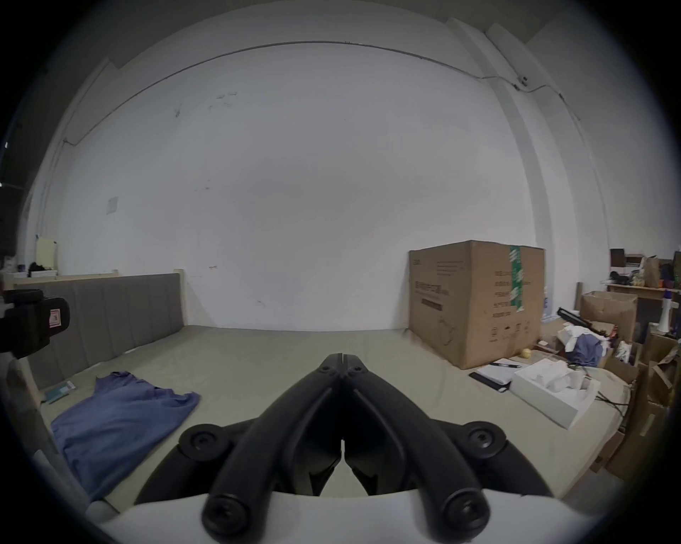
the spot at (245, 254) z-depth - 1.145 meters
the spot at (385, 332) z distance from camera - 1.135 meters
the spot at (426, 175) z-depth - 1.211 meters
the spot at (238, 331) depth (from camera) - 1.086 meters
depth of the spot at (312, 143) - 1.153 meters
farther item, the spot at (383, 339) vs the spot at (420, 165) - the spot at (420, 165)
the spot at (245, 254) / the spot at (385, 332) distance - 0.960 meters
